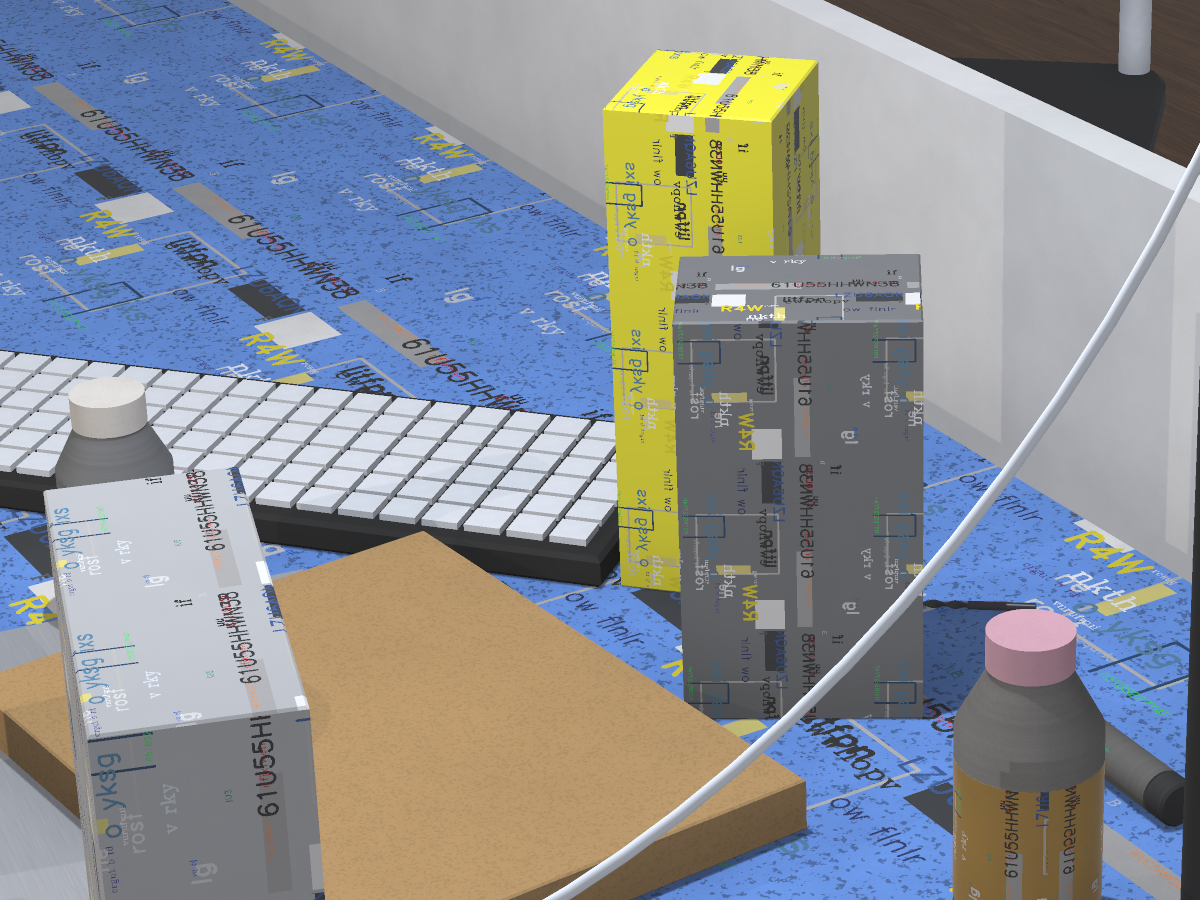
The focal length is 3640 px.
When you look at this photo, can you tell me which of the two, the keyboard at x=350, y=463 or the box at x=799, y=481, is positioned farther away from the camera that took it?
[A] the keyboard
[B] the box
[A] the keyboard

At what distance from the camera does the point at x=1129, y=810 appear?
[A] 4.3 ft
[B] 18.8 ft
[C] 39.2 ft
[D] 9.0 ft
[A] 4.3 ft

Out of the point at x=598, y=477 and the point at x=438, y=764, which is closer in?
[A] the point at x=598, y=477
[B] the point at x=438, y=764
[B] the point at x=438, y=764

